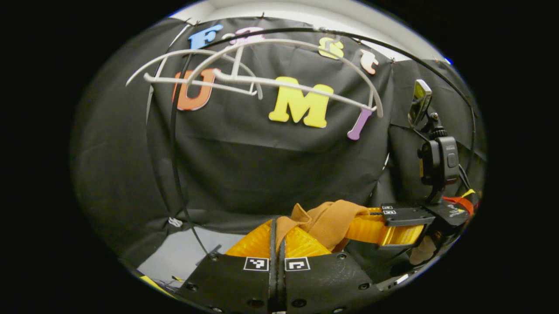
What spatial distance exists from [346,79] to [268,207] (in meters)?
1.121

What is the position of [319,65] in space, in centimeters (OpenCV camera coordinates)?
(21.5, -63.6, 63.3)

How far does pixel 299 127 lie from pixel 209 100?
20.75 inches

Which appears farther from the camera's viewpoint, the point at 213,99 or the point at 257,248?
the point at 213,99

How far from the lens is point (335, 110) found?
748 mm

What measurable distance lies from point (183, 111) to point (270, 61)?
58.9 cm

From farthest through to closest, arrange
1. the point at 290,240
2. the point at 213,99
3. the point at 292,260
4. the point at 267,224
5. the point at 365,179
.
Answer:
the point at 365,179 → the point at 213,99 → the point at 267,224 → the point at 290,240 → the point at 292,260

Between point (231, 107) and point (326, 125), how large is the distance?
544mm

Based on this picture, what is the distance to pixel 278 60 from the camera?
0.607 m

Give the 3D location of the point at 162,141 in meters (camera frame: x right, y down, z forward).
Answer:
(-0.765, -0.130, 0.644)

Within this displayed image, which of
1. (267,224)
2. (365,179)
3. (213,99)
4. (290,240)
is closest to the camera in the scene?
(290,240)

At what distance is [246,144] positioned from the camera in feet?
2.500

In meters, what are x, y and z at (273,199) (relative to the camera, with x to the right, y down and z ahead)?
(-0.065, 0.310, 0.939)

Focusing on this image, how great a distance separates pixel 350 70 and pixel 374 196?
1012 mm

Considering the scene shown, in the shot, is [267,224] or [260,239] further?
[267,224]

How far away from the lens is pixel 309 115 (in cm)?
73.9

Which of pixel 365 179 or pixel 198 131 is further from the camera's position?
pixel 365 179

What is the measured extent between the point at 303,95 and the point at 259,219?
1017 mm

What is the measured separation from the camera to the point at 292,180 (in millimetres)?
890

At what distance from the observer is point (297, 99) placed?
0.701 m

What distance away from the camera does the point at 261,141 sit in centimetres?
77.0

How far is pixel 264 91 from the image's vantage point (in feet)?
2.183

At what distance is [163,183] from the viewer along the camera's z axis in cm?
70.2
